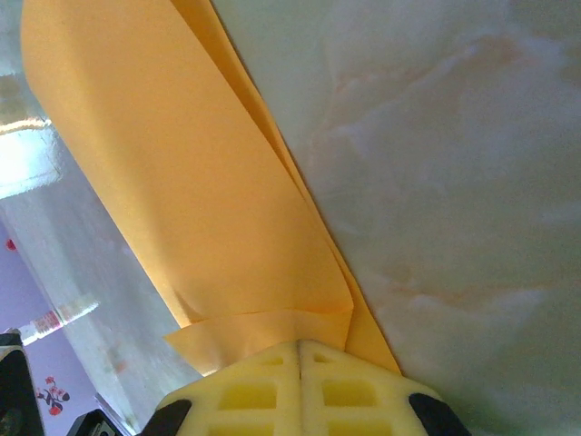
Question: Along the approach axis only, how far from the fingertips to the orange paper sheet located at column 143, row 88?
Answer: about 3.0 cm

Question: wrist cam says up or down from the tool axis for the orange paper sheet located at column 143, row 88?
Answer: up

Question: What lateral offset do the fingertips have to make up to be aligned with the orange paper sheet located at column 143, row 88?
Answer: left: 4.1 cm

